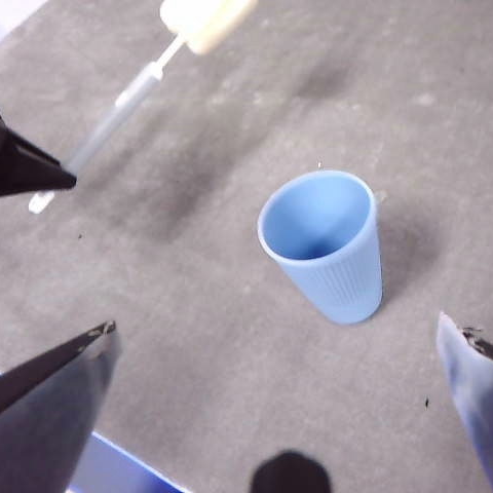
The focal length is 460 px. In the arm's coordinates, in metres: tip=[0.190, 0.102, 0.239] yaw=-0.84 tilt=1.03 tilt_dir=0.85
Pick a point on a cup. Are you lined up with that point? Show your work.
Cup: pixel (317, 226)
Going straight down, the gripper lands at: (345, 486)
Offset right in the picture ≈ -0.002 m
Offset up in the picture ≈ 0.162 m
Picture right, in the arm's axes = (cos(yaw), sin(yaw)) = (cos(-0.84), sin(-0.84)) = (0.667, -0.745)
Picture up, in the arm's axes = (-sin(yaw), cos(yaw)) = (0.745, 0.667)
Move = offset right × picture right + offset up × picture up = -0.002 × (0.667, -0.745) + 0.162 × (0.745, 0.667) = (0.119, 0.110) m
New position = tip + move = (0.190, 0.102) + (0.119, 0.110) = (0.309, 0.212) m
Length of the move = √(0.119² + 0.110²) = 0.162 m
Lined up (within 0.02 m)? 0.162 ≥ 0.02, so no
